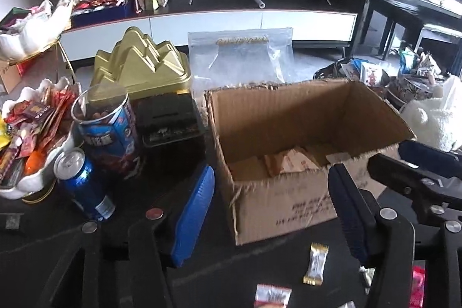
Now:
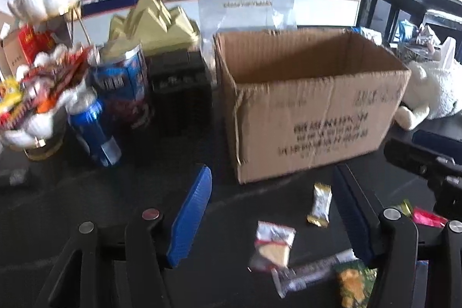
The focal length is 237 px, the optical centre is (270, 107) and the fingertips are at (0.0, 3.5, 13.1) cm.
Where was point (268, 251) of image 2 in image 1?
out of view
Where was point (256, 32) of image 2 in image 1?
[252, 86]
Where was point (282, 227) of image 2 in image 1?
[279, 288]
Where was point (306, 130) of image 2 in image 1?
[305, 205]
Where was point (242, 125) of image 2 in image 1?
[240, 210]
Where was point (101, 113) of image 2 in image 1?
[91, 171]
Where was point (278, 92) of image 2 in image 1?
[278, 185]
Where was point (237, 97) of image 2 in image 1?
[235, 192]
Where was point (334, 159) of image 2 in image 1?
[331, 217]
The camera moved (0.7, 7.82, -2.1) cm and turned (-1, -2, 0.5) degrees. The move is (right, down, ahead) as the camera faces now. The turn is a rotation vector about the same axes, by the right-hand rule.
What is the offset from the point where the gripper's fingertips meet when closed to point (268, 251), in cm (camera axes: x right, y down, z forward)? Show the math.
In image 1: out of view, so can't triangulate
Estimated depth ≈ 23.0 cm
Right of the camera ≈ -0.2 cm
Down from the camera ≈ 16.0 cm
From the fingertips = (right, down, depth) − fingertips = (-0.2, 16.0, 23.0) − (0.0, 3.5, 13.1) = (-0.2, 12.5, 9.9) cm
Is that point where the fingertips would close? no
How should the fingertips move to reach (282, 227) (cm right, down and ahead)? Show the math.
In image 1: (279, 288)
Lens distortion: too large to triangulate
Estimated depth ≈ 25.7 cm
Right of the camera ≈ 1.5 cm
Down from the camera ≈ 14.3 cm
From the fingertips = (right, down, depth) − fingertips = (1.5, 14.3, 25.7) − (0.0, 3.5, 13.1) = (1.5, 10.8, 12.6) cm
Is that point where the fingertips would close? no
